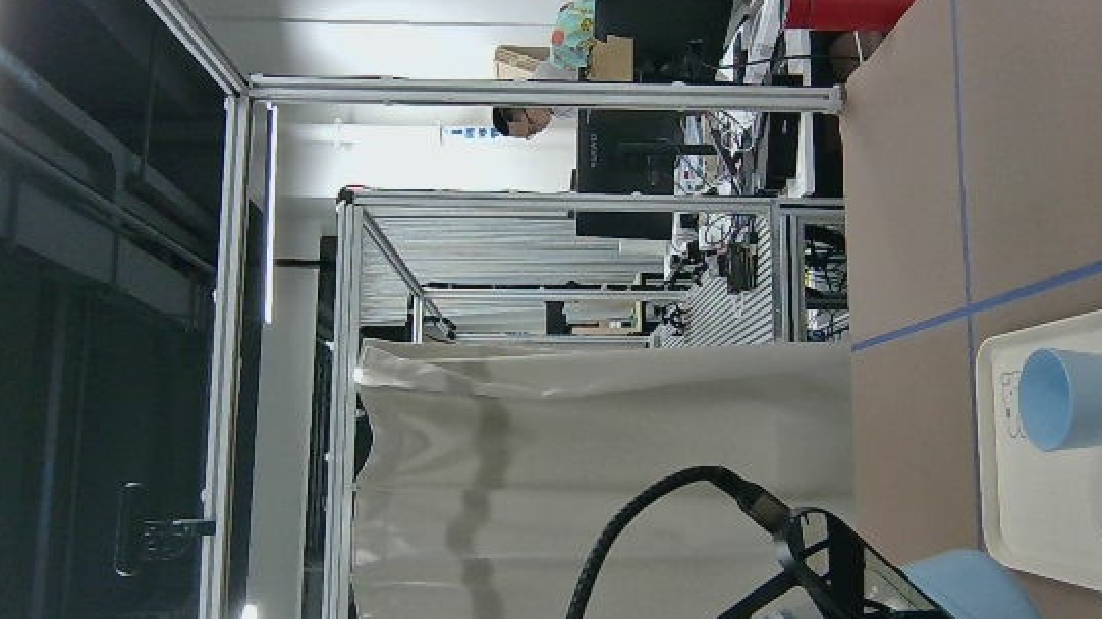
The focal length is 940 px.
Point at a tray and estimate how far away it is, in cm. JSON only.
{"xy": [1098, 520], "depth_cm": 75.8}
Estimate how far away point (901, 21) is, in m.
1.21
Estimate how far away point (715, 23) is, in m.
2.21
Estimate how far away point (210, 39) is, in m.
1.27
